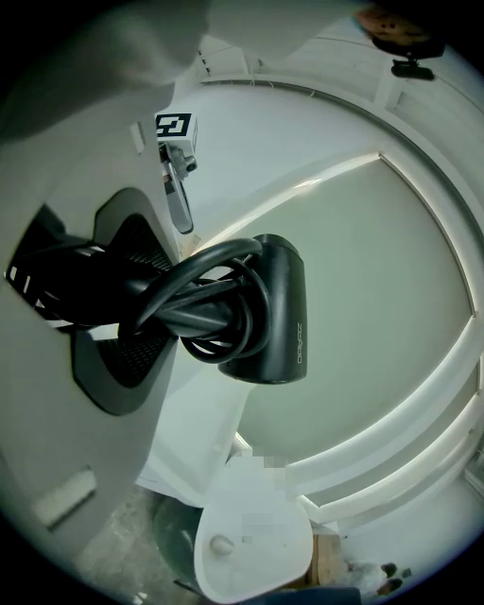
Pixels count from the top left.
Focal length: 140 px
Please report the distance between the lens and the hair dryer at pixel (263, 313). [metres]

about 0.105 m

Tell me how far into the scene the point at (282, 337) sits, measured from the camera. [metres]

about 0.118 m

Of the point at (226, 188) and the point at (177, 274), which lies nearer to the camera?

the point at (177, 274)

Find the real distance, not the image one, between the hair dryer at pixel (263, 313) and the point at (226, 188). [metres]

about 0.842 m

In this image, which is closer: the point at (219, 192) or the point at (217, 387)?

the point at (217, 387)

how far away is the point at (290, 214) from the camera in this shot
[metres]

about 0.714 m

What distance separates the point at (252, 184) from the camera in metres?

about 0.621 m

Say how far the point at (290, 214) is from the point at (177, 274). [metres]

about 0.859 m

